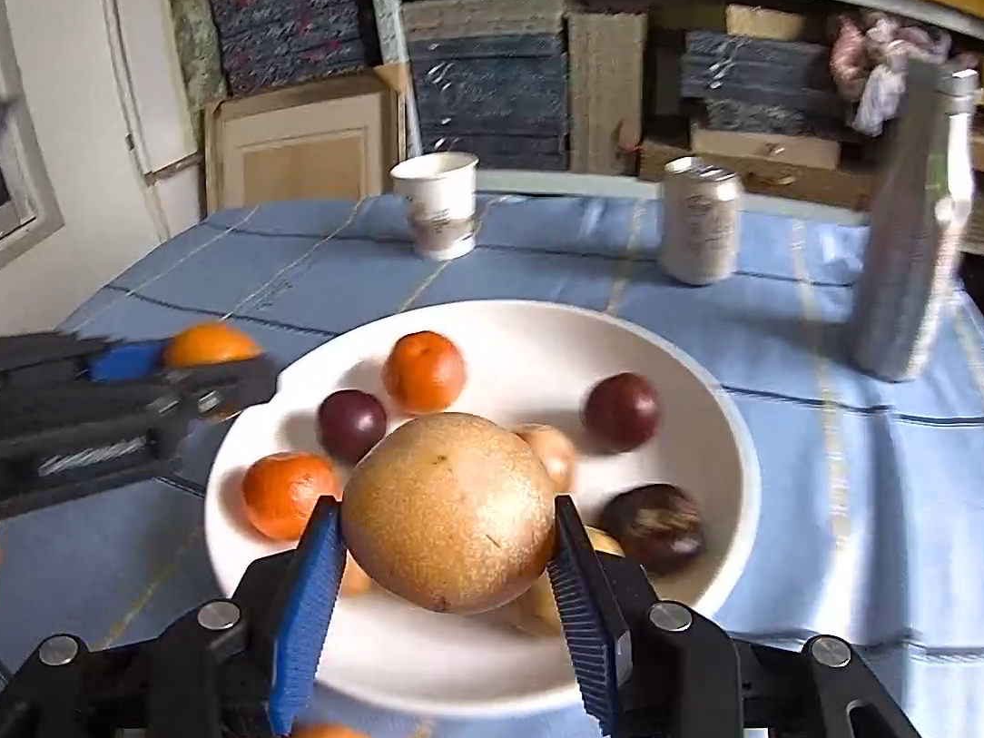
the tan round fruit at (451, 502) camera depth (centimetres)	10.4
required jaw opening for the tan round fruit at (451, 502) (centimetres)	4.3
the orange fruit at (426, 367) depth from viewpoint (centimetres)	29.1
